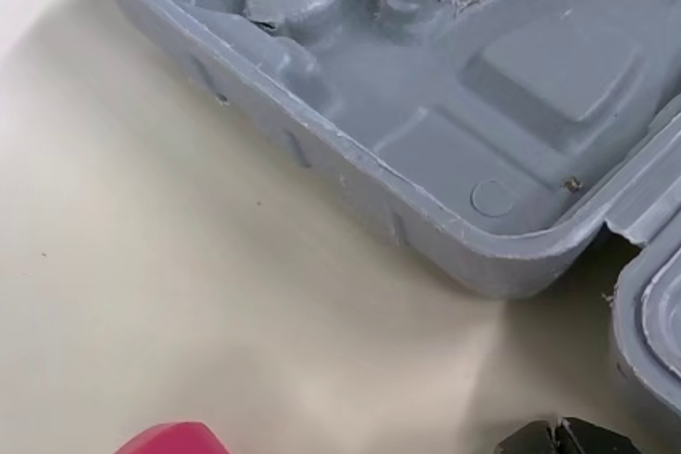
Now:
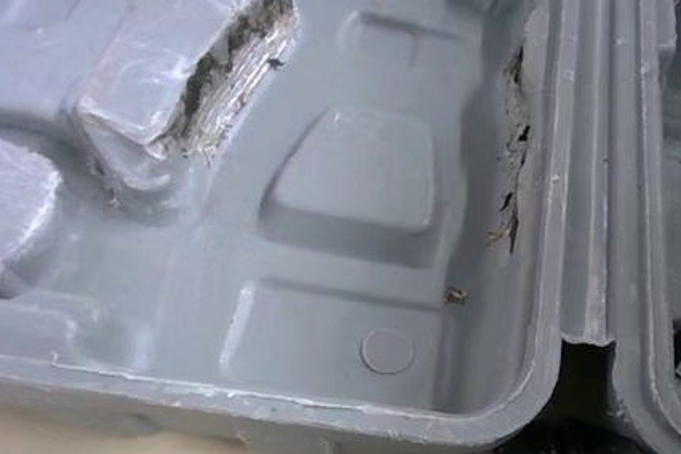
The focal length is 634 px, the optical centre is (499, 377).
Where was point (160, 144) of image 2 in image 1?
out of view
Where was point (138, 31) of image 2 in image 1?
out of view
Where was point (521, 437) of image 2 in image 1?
on the gripper
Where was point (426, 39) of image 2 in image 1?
out of view
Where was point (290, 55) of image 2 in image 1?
out of view
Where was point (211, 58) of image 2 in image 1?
out of view
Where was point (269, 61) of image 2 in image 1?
out of view
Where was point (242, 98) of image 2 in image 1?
out of view
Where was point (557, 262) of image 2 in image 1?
moved
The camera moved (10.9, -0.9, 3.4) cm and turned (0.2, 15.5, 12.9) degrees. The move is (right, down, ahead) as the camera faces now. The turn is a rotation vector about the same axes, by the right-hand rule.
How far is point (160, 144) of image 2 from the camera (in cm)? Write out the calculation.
Same point in image 1: out of view, so can't triangulate
Depth ≈ 9.9 cm
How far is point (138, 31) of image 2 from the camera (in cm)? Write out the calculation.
Same point in image 1: out of view, so can't triangulate
Depth ≈ 10.4 cm
